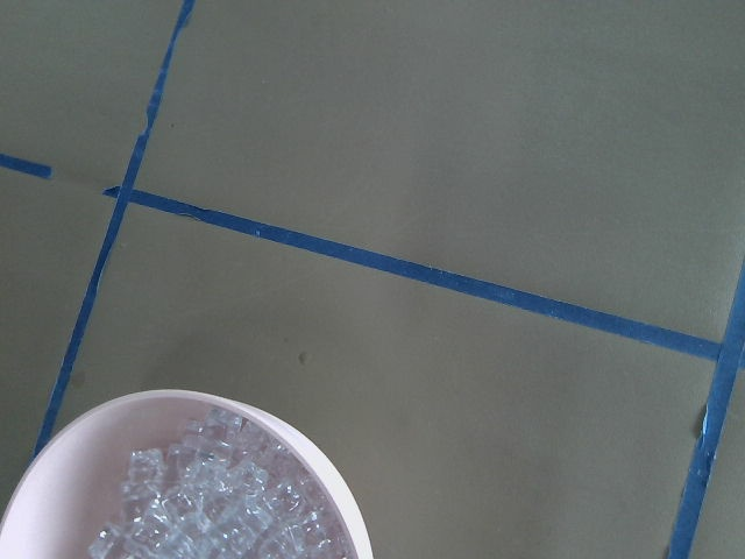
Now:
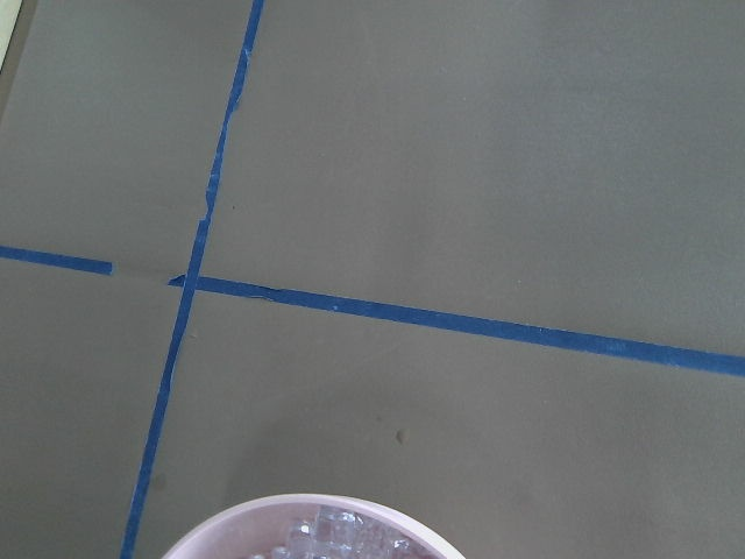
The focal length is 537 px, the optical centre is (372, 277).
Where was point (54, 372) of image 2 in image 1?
out of view
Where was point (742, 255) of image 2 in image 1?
[631, 222]
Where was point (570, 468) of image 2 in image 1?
[449, 400]
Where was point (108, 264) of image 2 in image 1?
[47, 168]
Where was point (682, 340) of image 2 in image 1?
[565, 295]
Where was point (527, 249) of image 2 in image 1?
[441, 196]
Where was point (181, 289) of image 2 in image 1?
[114, 200]
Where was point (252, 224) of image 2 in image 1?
[188, 143]
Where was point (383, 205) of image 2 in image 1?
[314, 139]
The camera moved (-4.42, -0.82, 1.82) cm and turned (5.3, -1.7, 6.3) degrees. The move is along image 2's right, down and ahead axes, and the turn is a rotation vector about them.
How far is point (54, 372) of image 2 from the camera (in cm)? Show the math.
In image 1: out of view, so can't triangulate
Estimated depth: about 40.9 cm
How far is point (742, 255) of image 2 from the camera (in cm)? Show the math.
In image 1: (631, 222)
Lens distortion: small
With the camera's turn undone = (631, 222) rotated by (-5.3, 1.7, -6.3) degrees = (644, 242)
Disparity in x = 644 - 742 = -98 px
Pixels from centre = 644 - 372 = 272 px
Depth = (focal length * move right - pixels from centre * move ahead) / disparity = (537 * (-4.42) - 272 * 1.82) / (-98) = (-2373.54 - 495.04) / (-98) = -2868.58 / (-98) = 29.3 cm
